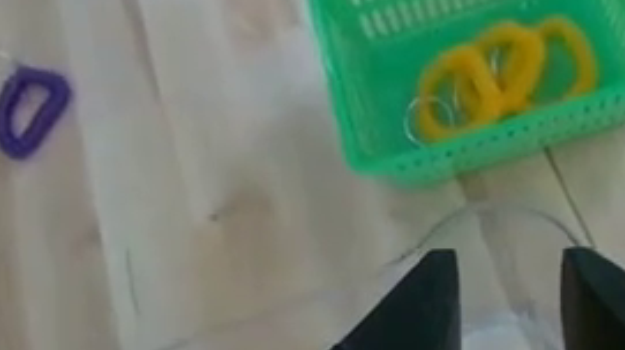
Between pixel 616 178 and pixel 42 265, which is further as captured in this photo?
pixel 42 265

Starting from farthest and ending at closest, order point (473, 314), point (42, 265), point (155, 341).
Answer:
point (42, 265), point (155, 341), point (473, 314)

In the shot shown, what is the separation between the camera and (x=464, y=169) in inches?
13.82

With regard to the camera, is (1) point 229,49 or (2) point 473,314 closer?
(2) point 473,314

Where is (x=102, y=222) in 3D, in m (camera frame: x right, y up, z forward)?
(-0.104, -0.024, 0.410)

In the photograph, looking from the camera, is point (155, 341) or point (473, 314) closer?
point (473, 314)

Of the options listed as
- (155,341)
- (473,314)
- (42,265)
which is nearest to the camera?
(473,314)

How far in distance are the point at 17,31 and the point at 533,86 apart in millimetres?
312

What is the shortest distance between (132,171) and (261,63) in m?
0.088

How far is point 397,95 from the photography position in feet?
1.263

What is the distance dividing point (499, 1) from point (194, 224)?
0.194 m

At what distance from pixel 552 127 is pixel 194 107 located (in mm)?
197

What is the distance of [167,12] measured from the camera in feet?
1.493

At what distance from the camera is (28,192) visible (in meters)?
0.431

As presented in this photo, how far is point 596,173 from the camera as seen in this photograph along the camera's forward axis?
33.7cm

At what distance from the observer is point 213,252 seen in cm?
38.4

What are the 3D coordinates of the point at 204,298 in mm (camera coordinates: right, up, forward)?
(-49, -59, 376)

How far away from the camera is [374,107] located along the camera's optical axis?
37.8 centimetres

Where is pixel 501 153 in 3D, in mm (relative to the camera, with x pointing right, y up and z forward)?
(88, 10, 338)

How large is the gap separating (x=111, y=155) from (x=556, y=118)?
23.9cm

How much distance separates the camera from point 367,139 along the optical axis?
0.340m

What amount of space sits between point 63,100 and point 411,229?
0.215 m

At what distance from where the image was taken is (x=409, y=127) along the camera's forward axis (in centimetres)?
37.3
